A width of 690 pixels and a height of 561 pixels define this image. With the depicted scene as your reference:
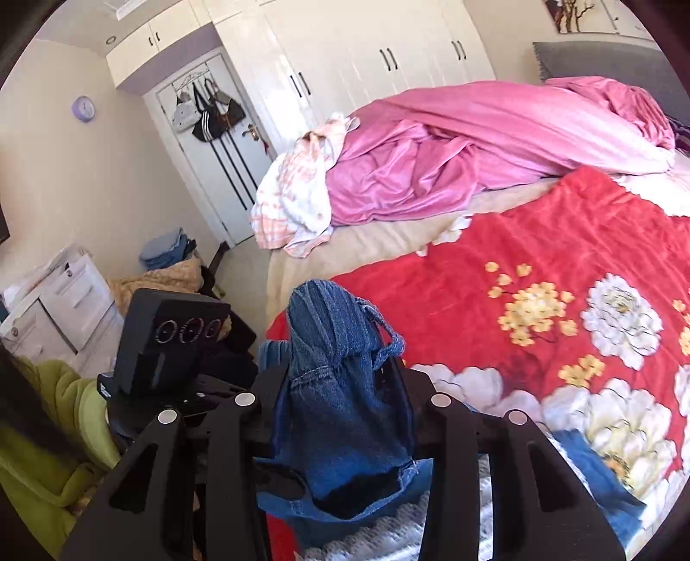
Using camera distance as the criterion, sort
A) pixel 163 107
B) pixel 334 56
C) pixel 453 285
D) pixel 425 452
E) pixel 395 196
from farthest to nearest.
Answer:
pixel 163 107 → pixel 334 56 → pixel 395 196 → pixel 453 285 → pixel 425 452

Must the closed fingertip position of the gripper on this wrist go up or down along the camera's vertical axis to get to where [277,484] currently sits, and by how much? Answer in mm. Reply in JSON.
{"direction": "down", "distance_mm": 69}

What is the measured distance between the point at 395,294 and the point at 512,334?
0.533 feet

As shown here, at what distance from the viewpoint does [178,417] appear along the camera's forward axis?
0.064m

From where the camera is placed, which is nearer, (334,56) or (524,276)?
(524,276)

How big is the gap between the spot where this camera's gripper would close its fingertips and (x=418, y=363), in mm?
143

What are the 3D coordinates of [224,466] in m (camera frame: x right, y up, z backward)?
(-0.030, -0.046, -0.050)

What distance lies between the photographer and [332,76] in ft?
5.334

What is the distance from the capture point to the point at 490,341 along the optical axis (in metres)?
0.232

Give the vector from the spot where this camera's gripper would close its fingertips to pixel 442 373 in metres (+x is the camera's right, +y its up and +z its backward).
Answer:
(0.092, -0.048, -0.095)

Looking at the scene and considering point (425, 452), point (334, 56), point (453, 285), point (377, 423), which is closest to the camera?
point (425, 452)

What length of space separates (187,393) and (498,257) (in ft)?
1.210

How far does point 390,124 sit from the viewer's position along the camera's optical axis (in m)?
0.571

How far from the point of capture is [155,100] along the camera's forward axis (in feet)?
5.471

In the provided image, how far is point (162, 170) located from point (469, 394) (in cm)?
272.3

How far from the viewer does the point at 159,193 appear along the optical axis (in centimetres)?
178.8

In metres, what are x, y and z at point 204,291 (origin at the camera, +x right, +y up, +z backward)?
(-0.577, -0.033, -0.996)

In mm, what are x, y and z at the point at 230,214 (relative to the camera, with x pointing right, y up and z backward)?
(-1205, 736, -2598)

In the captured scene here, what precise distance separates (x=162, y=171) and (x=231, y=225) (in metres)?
1.001

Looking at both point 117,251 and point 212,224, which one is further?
point 212,224

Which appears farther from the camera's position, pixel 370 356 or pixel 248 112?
pixel 248 112

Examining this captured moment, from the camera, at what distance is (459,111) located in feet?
1.576

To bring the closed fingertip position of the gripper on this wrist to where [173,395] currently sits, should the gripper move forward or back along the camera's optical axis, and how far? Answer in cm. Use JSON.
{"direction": "forward", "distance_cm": 2.3}

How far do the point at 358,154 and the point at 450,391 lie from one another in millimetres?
580

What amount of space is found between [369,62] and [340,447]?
94.49 inches

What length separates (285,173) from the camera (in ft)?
2.129

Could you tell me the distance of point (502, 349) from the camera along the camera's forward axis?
217mm
